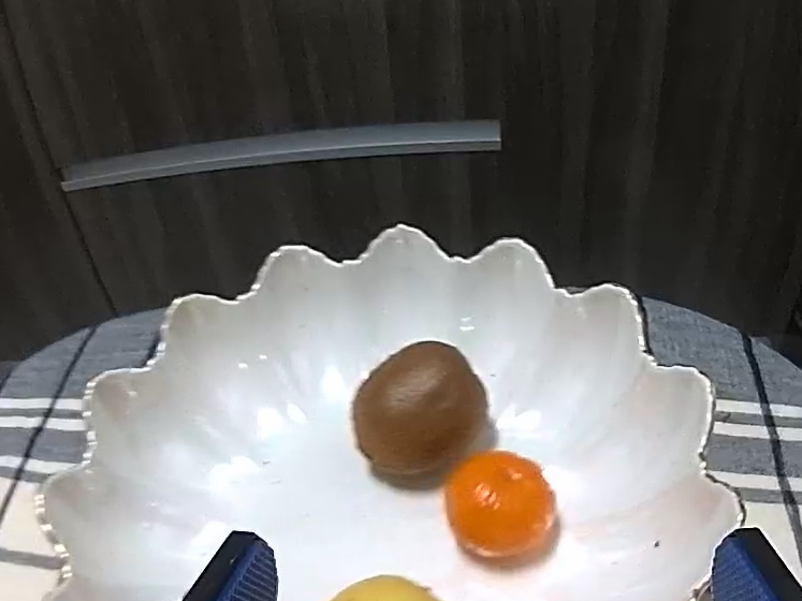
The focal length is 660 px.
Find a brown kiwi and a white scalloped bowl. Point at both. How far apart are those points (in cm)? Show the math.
Brown kiwi: pixel (420, 406), depth ≈ 28.7 cm
White scalloped bowl: pixel (212, 440), depth ≈ 31.5 cm
Gap across the image ≈ 11.3 cm
Depth gap = 31.5 - 28.7 = 2.8 cm
Straight-line distance = √(gap across the image² + depth gap²) = √(11.3² + 2.8²) = 11.6 cm
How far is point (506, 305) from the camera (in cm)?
33.9
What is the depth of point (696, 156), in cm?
74.1
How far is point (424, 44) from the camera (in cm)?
64.9
